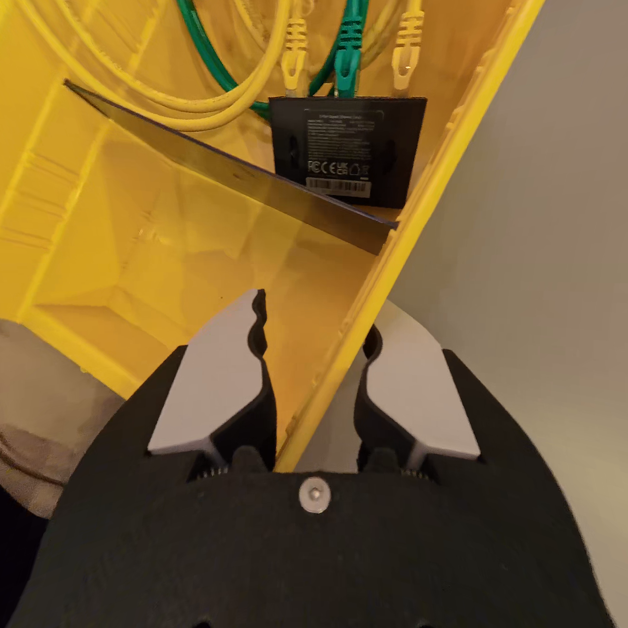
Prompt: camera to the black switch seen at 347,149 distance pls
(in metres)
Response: Close to 0.138 metres.

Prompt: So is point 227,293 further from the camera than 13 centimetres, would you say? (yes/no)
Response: yes

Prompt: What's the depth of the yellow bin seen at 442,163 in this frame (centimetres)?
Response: The camera is 8.2 centimetres from the yellow bin seen at 442,163.

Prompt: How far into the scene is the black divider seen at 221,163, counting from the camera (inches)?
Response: The depth is 5.5 inches.

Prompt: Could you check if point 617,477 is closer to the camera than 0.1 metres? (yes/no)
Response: no

